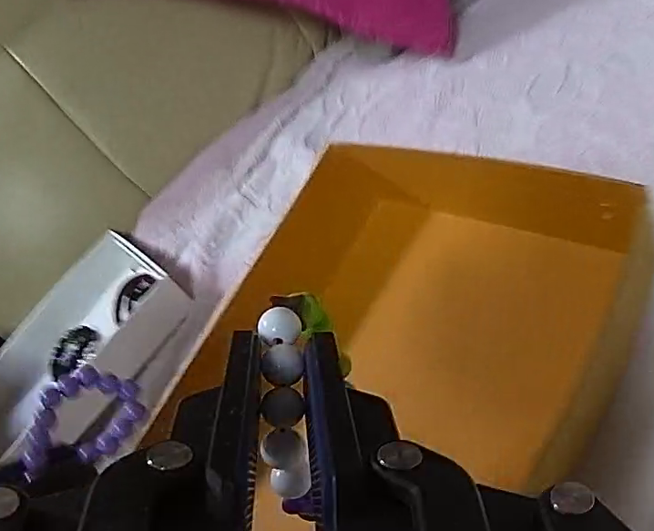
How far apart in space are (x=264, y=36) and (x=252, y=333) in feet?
1.64

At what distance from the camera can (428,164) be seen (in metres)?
0.29

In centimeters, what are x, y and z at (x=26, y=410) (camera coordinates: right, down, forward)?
(-26.8, 13.9, 44.8)

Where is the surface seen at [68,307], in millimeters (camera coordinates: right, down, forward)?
(-239, 44, 485)

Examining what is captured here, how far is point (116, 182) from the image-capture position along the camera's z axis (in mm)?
512

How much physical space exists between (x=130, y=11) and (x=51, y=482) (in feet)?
1.57

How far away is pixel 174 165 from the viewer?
0.53m

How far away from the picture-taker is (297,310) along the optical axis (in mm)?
137

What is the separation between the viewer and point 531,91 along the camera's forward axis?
0.38 m

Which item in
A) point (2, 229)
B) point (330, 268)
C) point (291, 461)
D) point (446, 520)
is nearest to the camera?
point (446, 520)

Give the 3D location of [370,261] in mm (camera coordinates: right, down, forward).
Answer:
(27, -2, 349)

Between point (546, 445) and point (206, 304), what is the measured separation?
0.29 m

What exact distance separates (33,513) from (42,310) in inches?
18.35

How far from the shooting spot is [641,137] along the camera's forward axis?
0.30m

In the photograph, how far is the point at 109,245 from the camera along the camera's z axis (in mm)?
497

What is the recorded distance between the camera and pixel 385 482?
0.264ft

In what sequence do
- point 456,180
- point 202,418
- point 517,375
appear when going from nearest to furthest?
point 202,418 → point 517,375 → point 456,180

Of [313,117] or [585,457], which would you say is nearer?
[585,457]

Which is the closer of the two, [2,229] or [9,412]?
[9,412]

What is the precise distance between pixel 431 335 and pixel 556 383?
0.250 feet

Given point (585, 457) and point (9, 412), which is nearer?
point (585, 457)

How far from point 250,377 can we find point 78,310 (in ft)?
1.43

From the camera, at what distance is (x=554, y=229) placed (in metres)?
0.27
